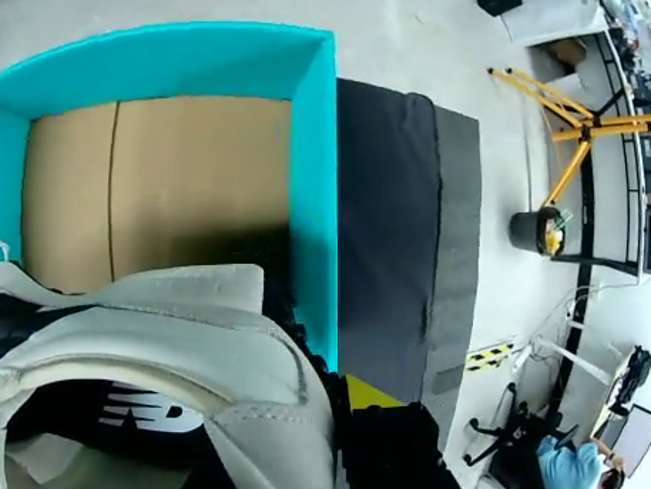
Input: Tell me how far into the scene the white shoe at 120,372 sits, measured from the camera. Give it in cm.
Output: Approx. 6.3 centimeters.
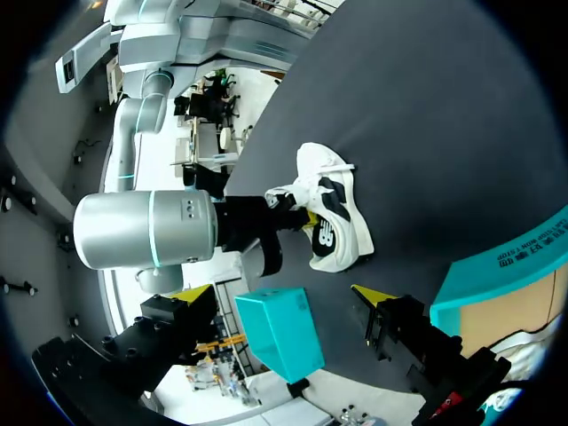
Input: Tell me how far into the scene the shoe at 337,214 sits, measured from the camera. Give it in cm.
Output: Approx. 32.0 centimeters.
